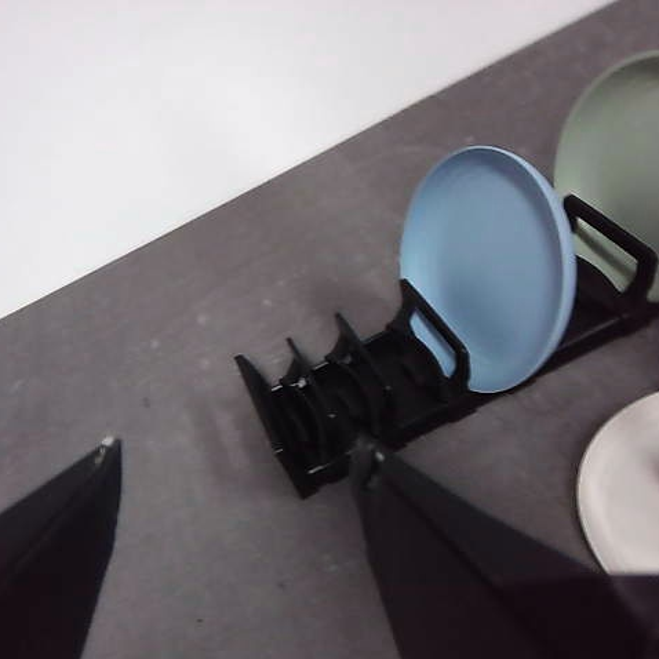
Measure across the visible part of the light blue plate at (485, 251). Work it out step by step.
Real size ≈ 18.2 cm
Edge pixels: (436, 165), (551, 353)
Apparent size = √((551 - 436)² + (353 - 165)²) = 220 px
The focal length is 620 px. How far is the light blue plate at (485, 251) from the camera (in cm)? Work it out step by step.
Depth = focal length · real size / apparent size = 620 · 18.2 / 220 = 51.3 cm
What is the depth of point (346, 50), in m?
0.804
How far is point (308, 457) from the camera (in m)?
0.557
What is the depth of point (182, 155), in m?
0.830
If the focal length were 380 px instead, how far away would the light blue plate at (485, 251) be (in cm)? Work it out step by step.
Depth = focal length · real size / apparent size = 380 · 18.2 / 220 = 31.4 cm
